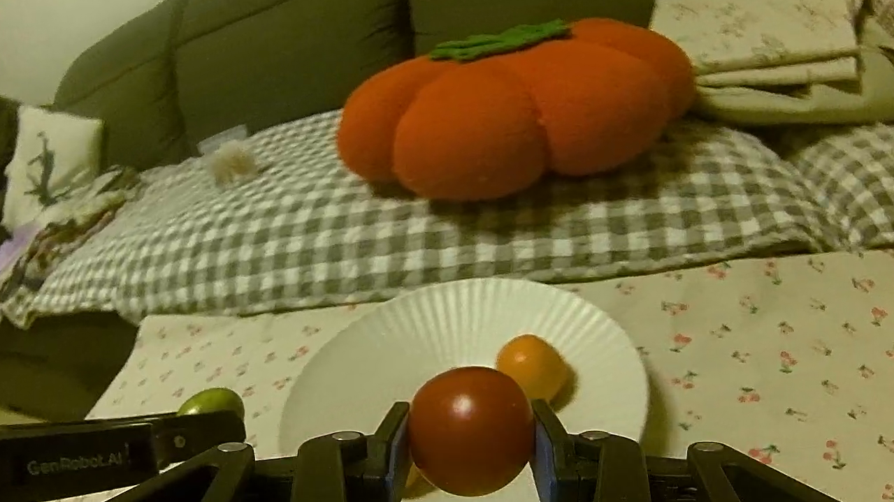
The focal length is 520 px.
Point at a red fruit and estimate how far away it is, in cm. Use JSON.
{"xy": [469, 417], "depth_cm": 11.5}
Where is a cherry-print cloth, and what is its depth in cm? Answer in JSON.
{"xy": [864, 373], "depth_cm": 25.7}
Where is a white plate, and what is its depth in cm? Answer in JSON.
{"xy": [434, 329], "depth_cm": 35.7}
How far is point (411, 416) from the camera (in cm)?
12.4
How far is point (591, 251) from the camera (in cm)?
39.6
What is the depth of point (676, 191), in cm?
40.6
